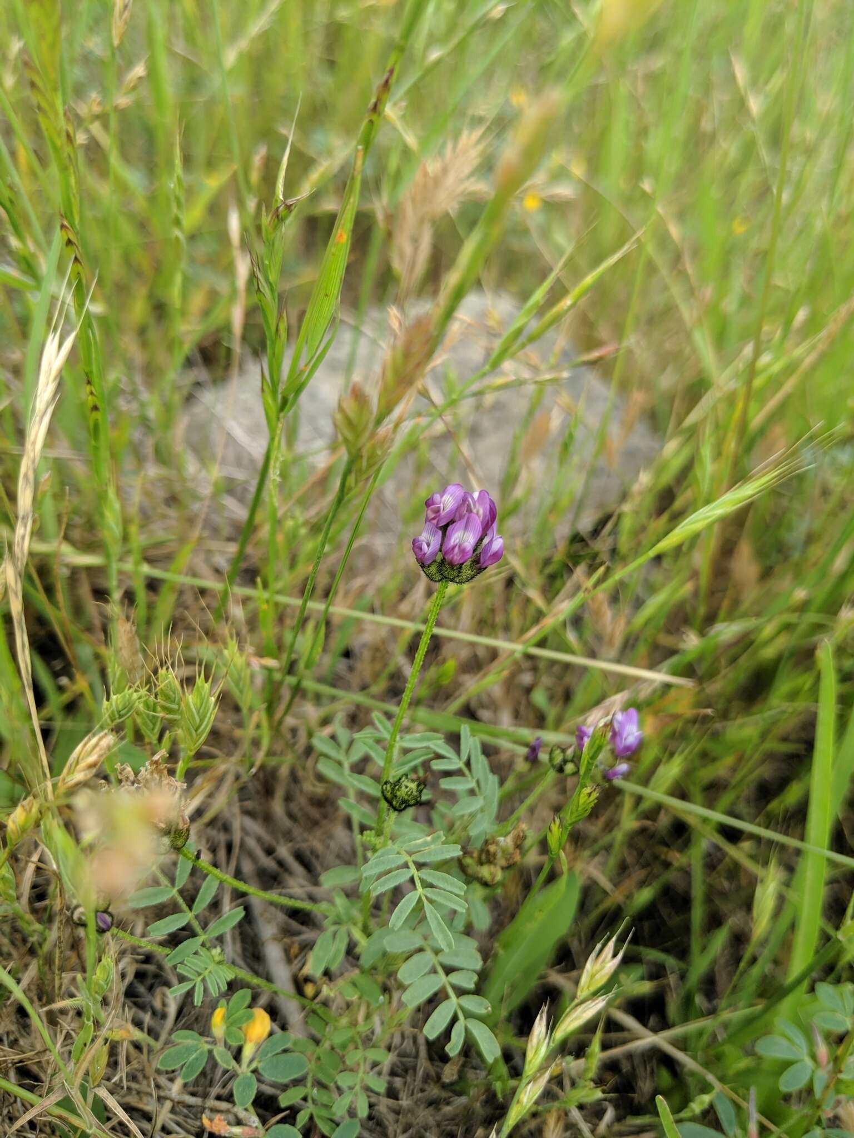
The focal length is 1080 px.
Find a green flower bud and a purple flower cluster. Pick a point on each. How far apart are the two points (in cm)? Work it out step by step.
Green flower bud: at (197, 715), depth: about 18.9 cm
Purple flower cluster: at (458, 535), depth: about 19.9 cm
Offset across the image: about 5.6 cm
Depth offset = 19.9 - 18.9 = 1.0 cm
Distance = sqrt(offset across the image^2 + depth offset^2) = sqrt(5.6^2 + 1.0^2) = 5.7 cm
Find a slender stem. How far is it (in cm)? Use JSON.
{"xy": [409, 692], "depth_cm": 19.6}
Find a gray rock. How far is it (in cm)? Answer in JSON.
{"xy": [462, 445], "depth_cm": 39.7}
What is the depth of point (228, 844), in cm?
27.1
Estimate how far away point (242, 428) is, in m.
0.388
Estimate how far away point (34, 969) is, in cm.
21.9
